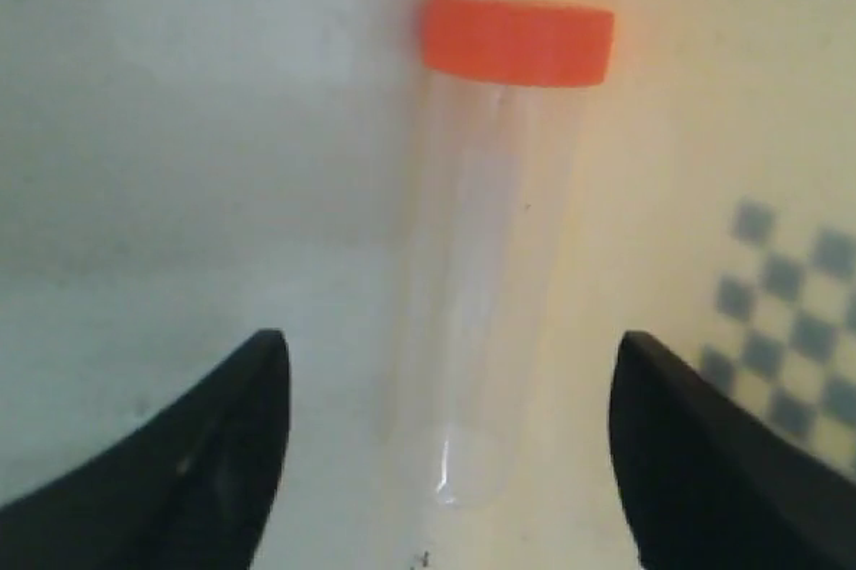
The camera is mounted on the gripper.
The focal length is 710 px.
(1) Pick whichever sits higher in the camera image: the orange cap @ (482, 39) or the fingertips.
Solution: the orange cap @ (482, 39)
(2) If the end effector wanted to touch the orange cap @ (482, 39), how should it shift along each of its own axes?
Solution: right by 0.5cm, up by 5.4cm, forward by 2.3cm
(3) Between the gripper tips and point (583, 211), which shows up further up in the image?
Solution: point (583, 211)
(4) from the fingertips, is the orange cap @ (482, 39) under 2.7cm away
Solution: no
